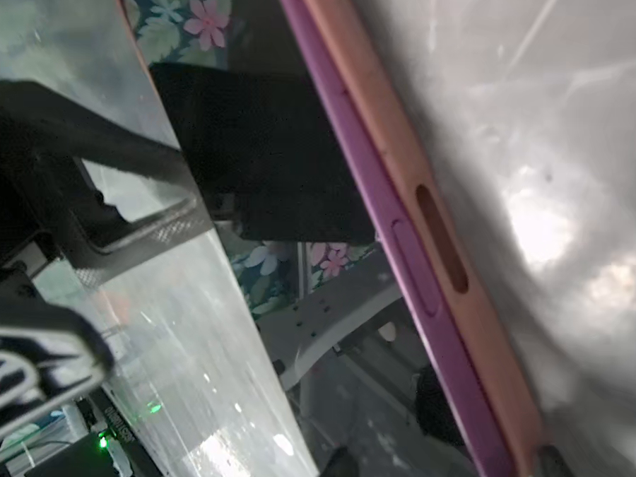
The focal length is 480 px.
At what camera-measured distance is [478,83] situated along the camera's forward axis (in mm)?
74

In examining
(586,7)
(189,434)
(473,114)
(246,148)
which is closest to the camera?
(586,7)

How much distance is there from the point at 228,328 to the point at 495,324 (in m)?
0.138

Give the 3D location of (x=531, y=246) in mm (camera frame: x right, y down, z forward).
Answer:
(38, 2, 78)

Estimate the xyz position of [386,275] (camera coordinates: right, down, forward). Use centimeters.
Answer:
(1.5, 0.7, 9.7)

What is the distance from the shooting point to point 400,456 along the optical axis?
115 millimetres

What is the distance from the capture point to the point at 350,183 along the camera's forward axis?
96mm

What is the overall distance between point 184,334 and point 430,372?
0.182 meters

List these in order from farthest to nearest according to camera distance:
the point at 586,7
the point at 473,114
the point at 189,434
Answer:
the point at 189,434, the point at 473,114, the point at 586,7

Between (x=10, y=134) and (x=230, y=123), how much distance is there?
0.284 feet

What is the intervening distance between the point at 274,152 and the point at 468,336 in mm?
58

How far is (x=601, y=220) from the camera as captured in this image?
0.065m

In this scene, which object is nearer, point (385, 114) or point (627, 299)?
point (627, 299)

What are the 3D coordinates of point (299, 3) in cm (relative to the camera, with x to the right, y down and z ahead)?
(-0.3, -4.0, 8.6)

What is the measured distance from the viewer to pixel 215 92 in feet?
0.399

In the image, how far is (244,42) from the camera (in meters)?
0.106

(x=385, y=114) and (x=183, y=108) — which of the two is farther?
(x=183, y=108)

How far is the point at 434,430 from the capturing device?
0.333 ft

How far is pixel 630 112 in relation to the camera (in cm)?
5.6

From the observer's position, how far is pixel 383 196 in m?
0.088

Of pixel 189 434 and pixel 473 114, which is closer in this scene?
pixel 473 114

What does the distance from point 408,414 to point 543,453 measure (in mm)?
31

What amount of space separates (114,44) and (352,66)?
0.439 ft
